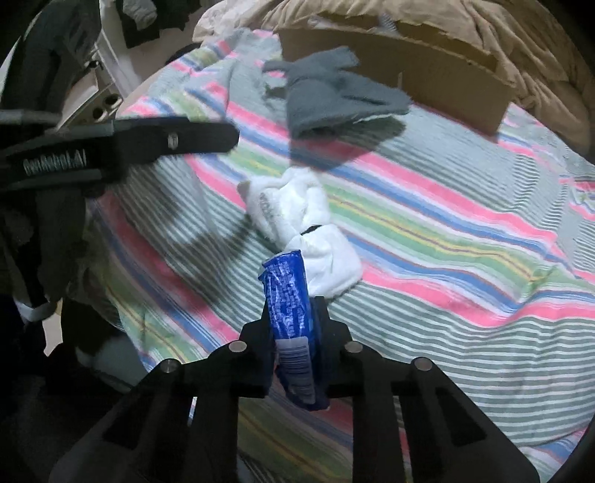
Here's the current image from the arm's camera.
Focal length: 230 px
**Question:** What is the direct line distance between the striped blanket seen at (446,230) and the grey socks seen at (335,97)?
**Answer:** 4.9 in.

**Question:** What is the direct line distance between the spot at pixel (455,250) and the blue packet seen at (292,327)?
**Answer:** 4.6 in.

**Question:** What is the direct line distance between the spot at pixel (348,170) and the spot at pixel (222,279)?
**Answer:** 4.9 in.

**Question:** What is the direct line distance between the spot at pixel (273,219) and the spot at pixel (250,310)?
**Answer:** 2.4 in.

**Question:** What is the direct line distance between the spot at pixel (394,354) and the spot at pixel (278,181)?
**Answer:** 5.0 in.

